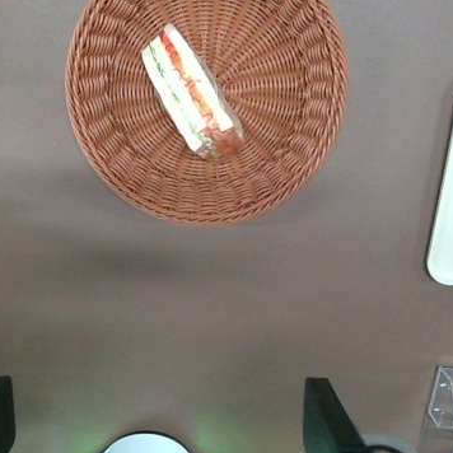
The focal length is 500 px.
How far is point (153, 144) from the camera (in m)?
0.57
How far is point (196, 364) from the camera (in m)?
0.68
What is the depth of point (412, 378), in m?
0.69
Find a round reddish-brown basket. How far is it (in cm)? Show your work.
Location: (251, 13)
Edges: (66, 79), (346, 79)
Size in the image = 346 − 66 = 280 px
True size ≈ 28.9 cm
Depth = focal length × true size / size in the image = 500 × 28.9 / 280 = 51.6 cm
